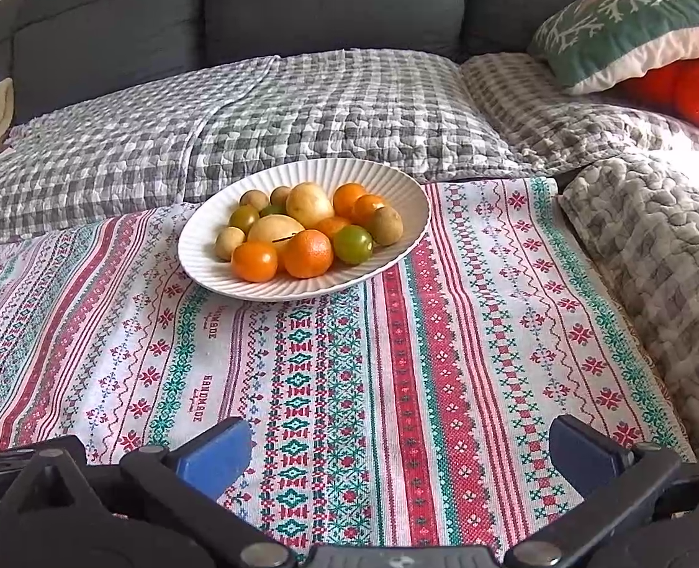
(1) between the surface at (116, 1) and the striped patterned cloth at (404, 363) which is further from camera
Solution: surface at (116, 1)
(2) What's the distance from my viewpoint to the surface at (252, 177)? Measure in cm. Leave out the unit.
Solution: 44.7
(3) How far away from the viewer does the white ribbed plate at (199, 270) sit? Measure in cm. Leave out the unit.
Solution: 34.3
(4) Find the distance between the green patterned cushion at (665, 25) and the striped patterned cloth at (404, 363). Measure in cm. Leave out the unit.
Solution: 48.8
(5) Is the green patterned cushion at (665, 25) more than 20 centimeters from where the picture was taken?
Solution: Yes.
